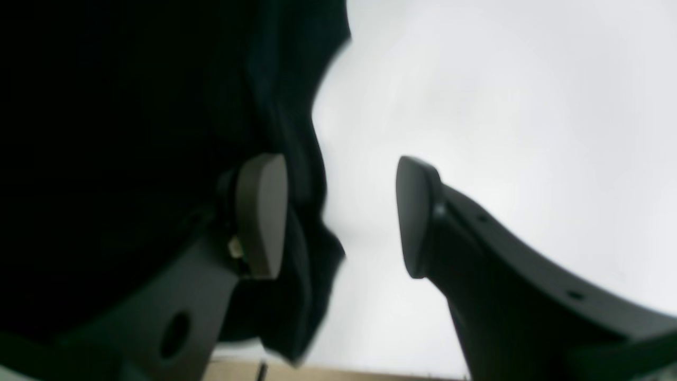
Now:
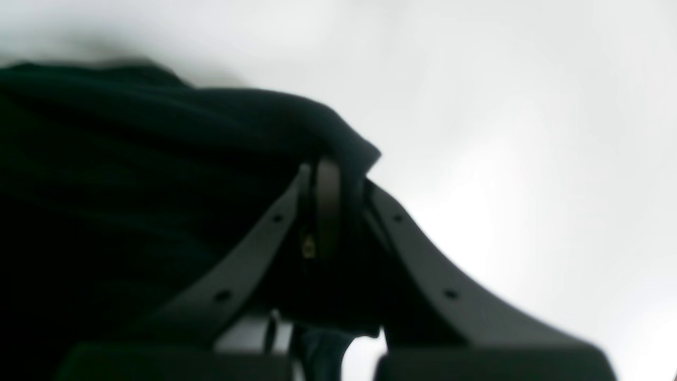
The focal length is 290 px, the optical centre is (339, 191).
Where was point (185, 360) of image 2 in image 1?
on the gripper
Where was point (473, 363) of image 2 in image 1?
on the gripper
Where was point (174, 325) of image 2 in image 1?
on the gripper
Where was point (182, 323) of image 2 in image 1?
on the gripper
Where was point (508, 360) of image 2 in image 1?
on the gripper
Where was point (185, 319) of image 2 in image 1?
on the gripper
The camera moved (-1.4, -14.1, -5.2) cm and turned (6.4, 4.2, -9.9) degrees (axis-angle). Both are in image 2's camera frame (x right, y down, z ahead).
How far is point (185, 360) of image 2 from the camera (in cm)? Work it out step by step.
In image 1: it moves with the camera, so can't triangulate
Estimated depth ≈ 4.0 cm
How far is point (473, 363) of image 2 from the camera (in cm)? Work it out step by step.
In image 1: it moves with the camera, so can't triangulate
Estimated depth ≈ 3.8 cm
